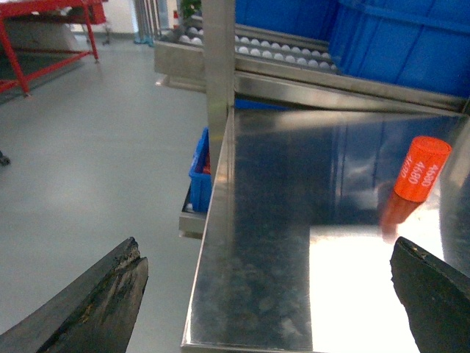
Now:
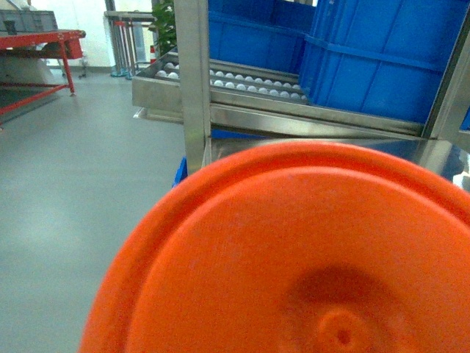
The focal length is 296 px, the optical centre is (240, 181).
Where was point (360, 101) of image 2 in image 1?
[397, 71]
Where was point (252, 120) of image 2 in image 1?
[277, 90]
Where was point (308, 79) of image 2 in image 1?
[340, 46]
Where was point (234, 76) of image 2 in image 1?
[260, 42]
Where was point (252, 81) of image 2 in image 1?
[278, 49]
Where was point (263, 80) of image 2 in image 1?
[290, 47]
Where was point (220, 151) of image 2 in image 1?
[243, 123]
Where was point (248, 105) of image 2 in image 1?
[274, 74]
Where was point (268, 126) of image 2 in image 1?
[294, 96]
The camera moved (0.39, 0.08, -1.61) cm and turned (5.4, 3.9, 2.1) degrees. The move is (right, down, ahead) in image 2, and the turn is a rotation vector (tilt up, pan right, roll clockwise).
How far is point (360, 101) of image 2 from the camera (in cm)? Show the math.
In image 1: (397, 71)
Lens distortion: small
With the camera's turn undone = (397, 71) rotated by (-5.4, -3.9, -2.1) degrees = (365, 100)
Disparity in x = 365 - 360 = 5 px, too small to triangulate
Estimated depth: about 80.2 cm
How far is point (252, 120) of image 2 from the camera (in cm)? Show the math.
In image 1: (277, 90)
Lens distortion: small
With the camera's turn undone = (277, 90) rotated by (-5.4, -3.9, -2.1) degrees = (253, 119)
Disparity in x = 253 - 252 = 1 px, too small to triangulate
Estimated depth: about 73.3 cm
